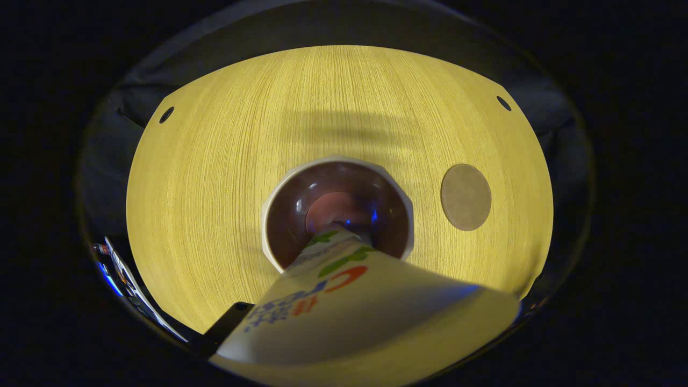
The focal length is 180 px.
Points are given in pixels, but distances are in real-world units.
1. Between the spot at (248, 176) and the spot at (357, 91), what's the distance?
22.2cm
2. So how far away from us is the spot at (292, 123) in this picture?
21.2cm
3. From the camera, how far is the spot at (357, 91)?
22.7cm
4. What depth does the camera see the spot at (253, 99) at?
21.1cm
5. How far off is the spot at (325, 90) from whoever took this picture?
22.2cm
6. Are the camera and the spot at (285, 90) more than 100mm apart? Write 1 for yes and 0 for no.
1
